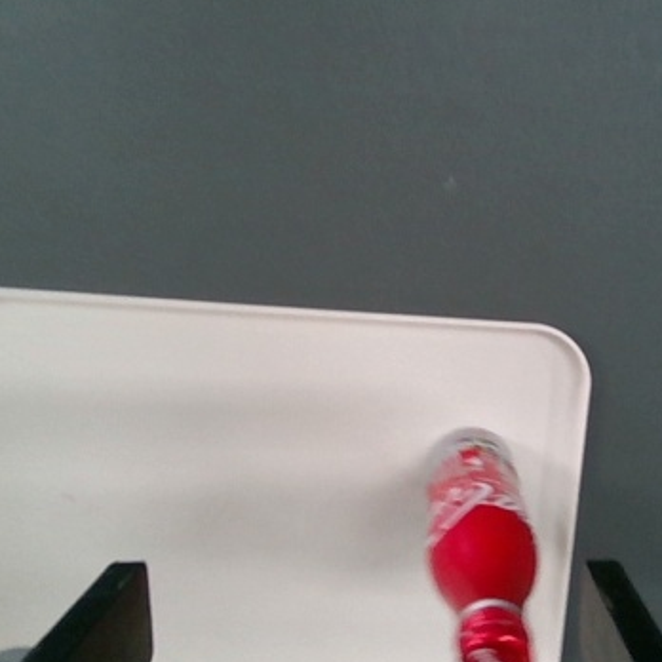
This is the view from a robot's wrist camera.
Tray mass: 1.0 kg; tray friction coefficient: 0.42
<question>how far left or right do the fingers have to go to be in line with the tray seen at [206, 474]
Give it in m.</question>
<answer>0.106 m left</answer>
<question>What is the fingertip distance to the coke bottle seen at [482, 552] (m)?</question>
<answer>About 0.152 m</answer>
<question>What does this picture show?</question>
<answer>It shows a white tray on a dark grey surface, with a red bottle near the tray's right edge and gripper fingers at the bottom of the view.</answer>
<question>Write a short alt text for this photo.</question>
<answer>A red bottle lies on a white tray between the dark fingers of a gripper.</answer>
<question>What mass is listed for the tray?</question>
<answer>The tray's mass is listed as 1.0 kg.</answer>
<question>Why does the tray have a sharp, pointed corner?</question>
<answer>It doesn't; the visible corner is rounded.</answer>
